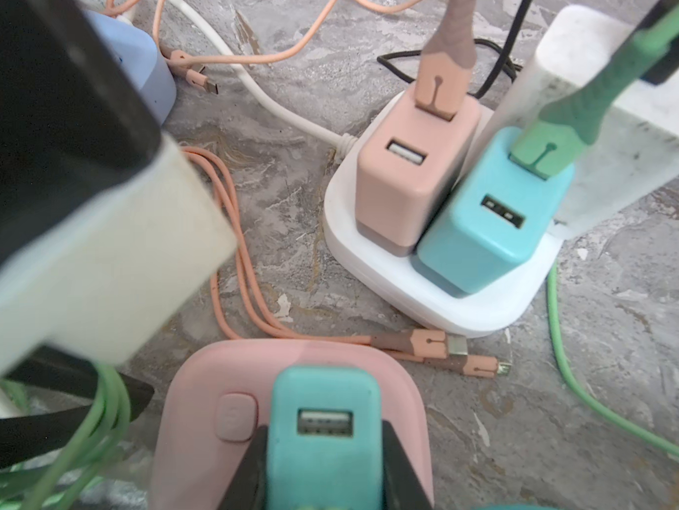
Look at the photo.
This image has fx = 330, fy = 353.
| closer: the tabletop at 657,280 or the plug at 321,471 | the plug |
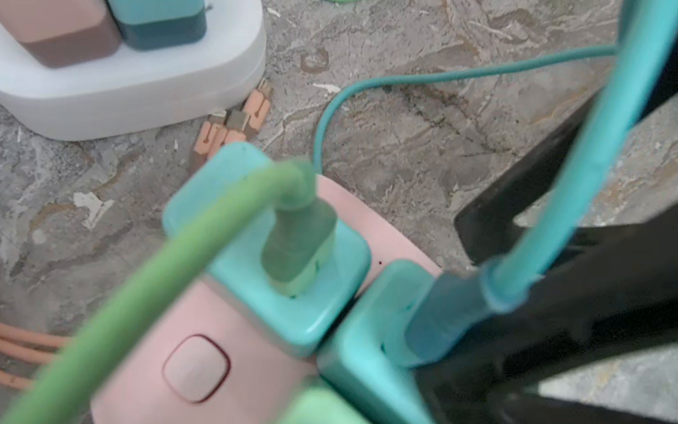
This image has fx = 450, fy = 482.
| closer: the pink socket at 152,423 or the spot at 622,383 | the pink socket at 152,423 |
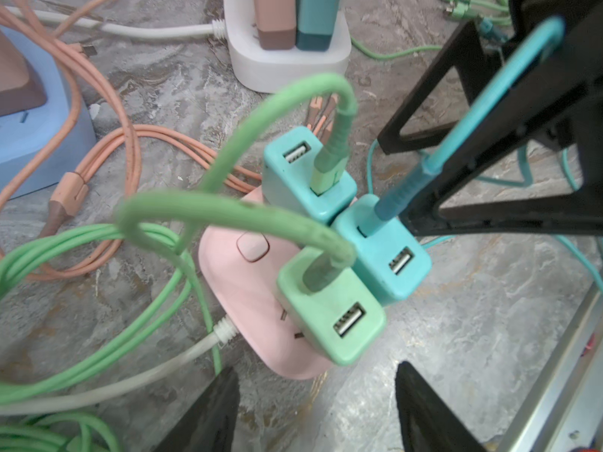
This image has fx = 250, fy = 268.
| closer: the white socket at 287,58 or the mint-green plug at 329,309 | the mint-green plug |
